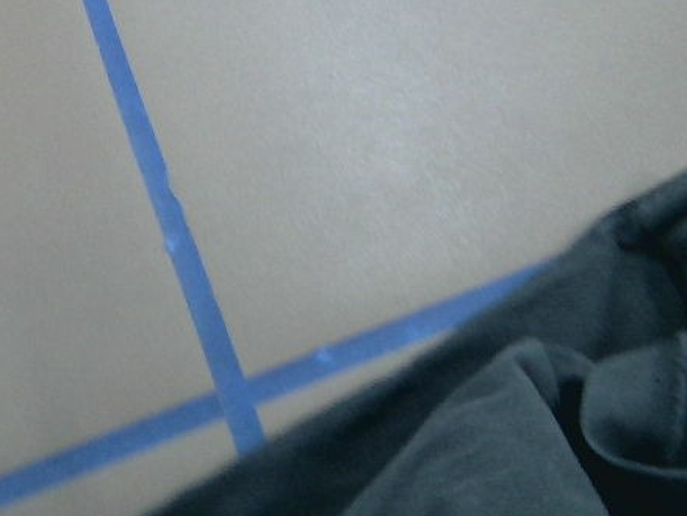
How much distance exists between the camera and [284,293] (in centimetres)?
24.9

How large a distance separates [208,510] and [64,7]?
226 mm

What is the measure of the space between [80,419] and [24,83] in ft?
0.48

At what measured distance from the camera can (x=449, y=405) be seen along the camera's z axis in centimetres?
22.0

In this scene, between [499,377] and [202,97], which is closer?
[499,377]

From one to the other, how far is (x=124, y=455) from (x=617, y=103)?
217mm

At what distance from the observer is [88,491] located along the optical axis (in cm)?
22.1

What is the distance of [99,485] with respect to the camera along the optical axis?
22.2 centimetres

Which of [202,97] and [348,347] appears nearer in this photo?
[348,347]

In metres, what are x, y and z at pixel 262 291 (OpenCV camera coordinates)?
(-0.028, 0.012, 0.249)

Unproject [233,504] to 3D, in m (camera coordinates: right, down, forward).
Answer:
(-0.033, 0.073, 0.214)

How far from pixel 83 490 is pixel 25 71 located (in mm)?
177

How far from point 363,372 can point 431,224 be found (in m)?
0.06

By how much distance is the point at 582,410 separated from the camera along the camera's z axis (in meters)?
0.22

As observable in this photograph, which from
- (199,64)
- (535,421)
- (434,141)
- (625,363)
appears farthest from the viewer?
(199,64)

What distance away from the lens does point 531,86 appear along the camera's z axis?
28.4 centimetres

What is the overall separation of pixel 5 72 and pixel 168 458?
0.18 meters

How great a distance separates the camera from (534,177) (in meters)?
0.27

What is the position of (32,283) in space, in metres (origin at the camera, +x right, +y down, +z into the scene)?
(-0.112, 0.009, 0.254)

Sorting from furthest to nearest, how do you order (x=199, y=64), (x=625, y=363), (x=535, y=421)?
(x=199, y=64) > (x=625, y=363) > (x=535, y=421)

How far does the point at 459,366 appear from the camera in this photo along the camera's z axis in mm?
231

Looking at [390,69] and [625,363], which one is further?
[390,69]

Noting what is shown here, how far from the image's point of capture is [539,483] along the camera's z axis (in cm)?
18.5
